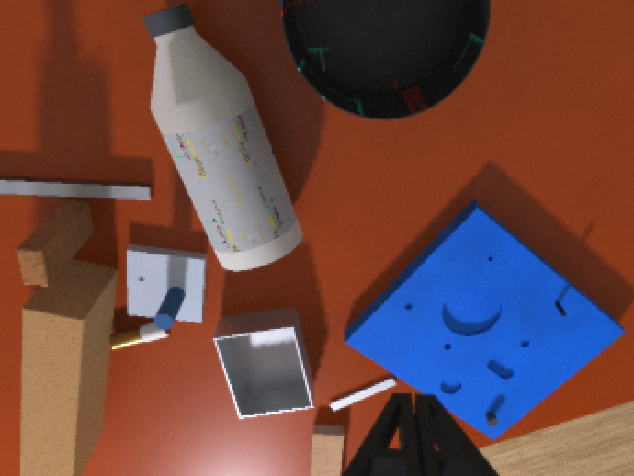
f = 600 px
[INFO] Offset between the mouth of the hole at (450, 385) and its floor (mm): 4
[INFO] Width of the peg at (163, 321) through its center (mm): 15
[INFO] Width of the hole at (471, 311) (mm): 52
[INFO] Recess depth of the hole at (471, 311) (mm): 5
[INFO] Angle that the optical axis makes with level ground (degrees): 64
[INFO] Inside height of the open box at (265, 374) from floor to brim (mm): 31
